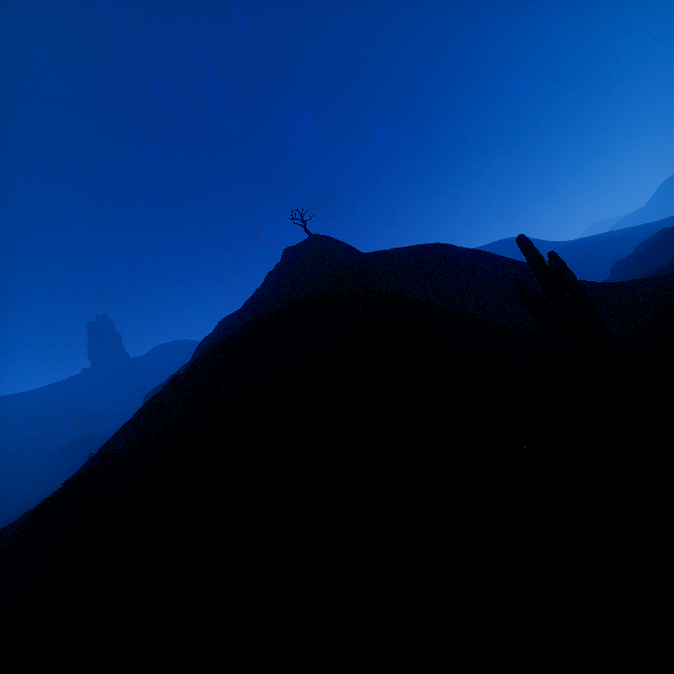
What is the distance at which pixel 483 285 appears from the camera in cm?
2580

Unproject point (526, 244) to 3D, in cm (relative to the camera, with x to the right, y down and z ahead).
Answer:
(559, -272, 996)

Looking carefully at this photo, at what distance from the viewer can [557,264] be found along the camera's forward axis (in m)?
9.16

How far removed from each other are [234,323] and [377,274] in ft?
63.9

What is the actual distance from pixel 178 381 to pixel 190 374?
2.58 m

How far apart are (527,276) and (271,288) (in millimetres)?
23973

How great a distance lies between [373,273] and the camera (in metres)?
22.8

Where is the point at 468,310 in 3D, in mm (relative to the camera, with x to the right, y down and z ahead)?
(7252, -1485, 18641)

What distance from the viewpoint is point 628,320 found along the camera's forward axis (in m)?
13.6

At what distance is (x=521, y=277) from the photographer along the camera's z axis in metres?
24.7

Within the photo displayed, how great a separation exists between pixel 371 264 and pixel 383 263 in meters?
1.25

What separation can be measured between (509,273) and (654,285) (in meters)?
8.93

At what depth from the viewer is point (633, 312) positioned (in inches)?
610

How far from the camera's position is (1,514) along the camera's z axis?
227 ft

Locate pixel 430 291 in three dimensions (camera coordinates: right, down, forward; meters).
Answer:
(7.00, -3.44, 25.31)

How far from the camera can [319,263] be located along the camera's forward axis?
32500mm

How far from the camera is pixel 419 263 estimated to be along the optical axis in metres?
28.5
